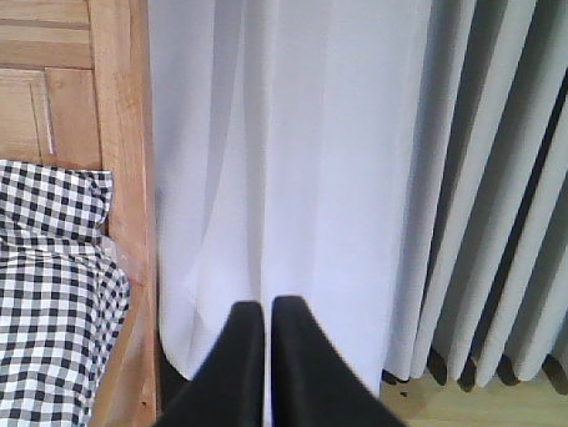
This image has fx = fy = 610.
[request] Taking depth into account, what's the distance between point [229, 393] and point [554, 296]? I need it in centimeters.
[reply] 129.9 centimeters.
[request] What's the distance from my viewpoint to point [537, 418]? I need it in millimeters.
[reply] 1337 millimeters.
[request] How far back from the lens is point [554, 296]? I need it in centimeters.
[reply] 125.7 centimeters.
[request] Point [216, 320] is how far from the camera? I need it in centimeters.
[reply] 104.0 centimeters.
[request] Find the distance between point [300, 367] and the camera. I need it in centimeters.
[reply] 9.1 centimeters.
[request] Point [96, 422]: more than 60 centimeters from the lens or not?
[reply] Yes.
